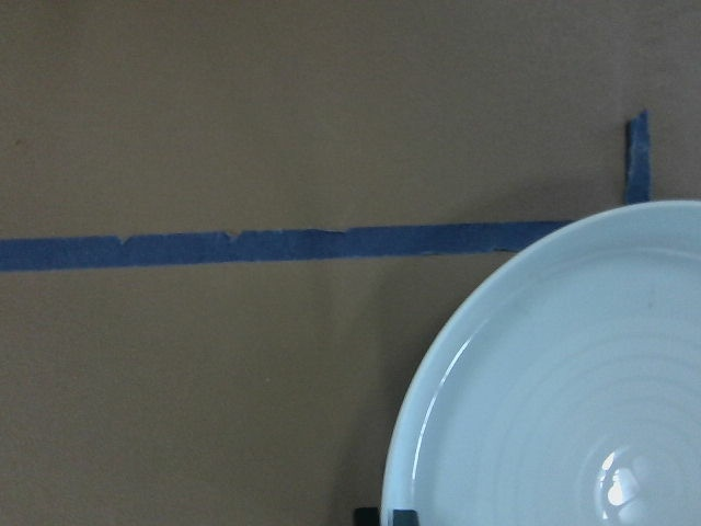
range to point 301,294 (m) = 0.16
estimated 3D distance, point 301,294 to point 438,486 (m) = 0.07
lens-to-point 438,486 distance (m) = 0.15
